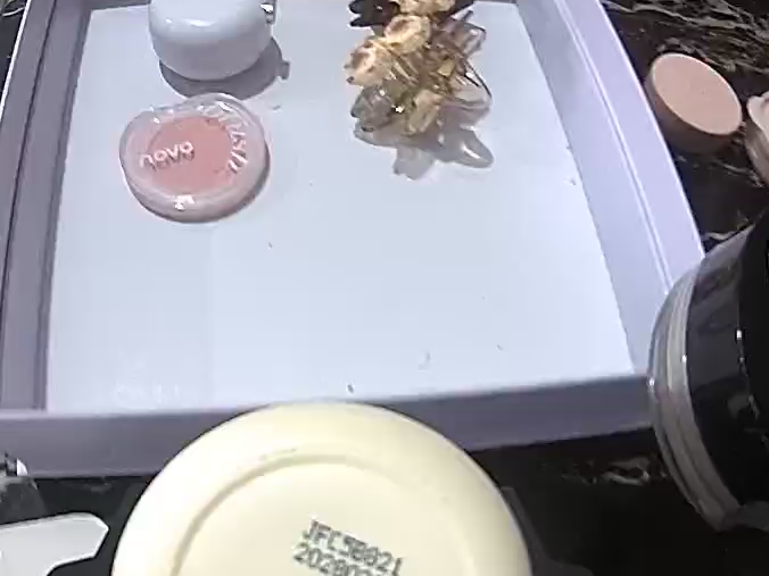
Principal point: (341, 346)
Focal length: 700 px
Where is the pink blush compact located with respect to the camera? Answer as x, y, z in metres, with axes x right, y down, z forward.
(-0.048, -0.059, 0.251)
Express the location of the gold hair clip relative to the camera as a 3D vector in metres, with the axes being x right, y down, z forward.
(0.033, -0.093, 0.247)
